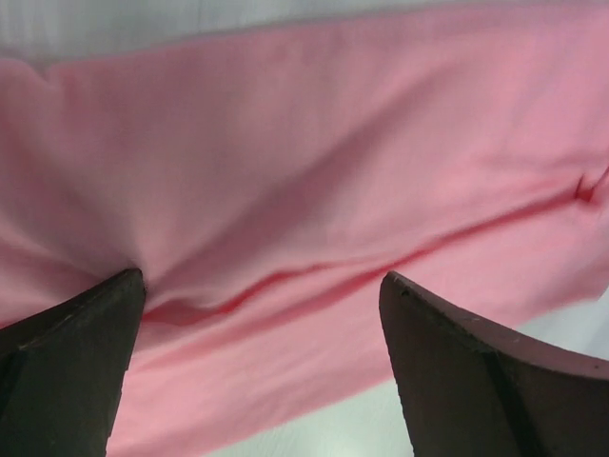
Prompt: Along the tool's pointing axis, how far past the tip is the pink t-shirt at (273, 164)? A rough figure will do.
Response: 3 centimeters

